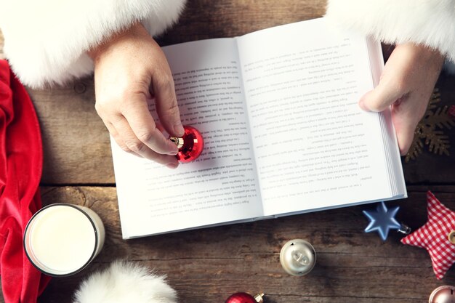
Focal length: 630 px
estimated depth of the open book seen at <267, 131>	69.2 centimeters.
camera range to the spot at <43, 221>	68.8 centimeters.
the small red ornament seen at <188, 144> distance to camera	68.4 centimeters.
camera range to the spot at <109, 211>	73.0 centimeters.
